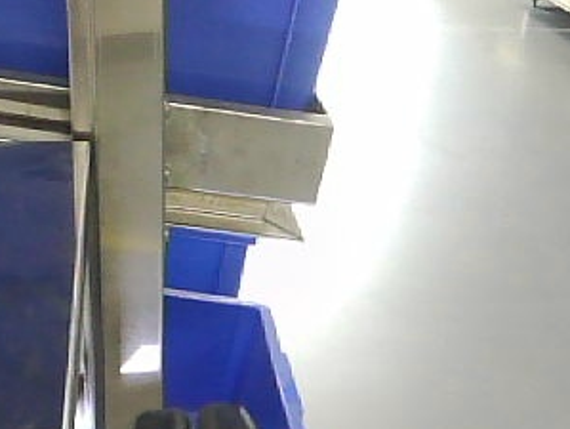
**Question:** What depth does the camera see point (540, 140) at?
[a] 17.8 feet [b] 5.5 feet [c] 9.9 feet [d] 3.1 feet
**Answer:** c

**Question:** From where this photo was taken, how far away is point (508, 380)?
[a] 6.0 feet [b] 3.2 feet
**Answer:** a

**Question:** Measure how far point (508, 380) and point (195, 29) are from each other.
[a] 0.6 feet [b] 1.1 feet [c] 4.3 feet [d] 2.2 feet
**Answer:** c

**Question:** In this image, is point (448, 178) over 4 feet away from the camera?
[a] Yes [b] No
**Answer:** a

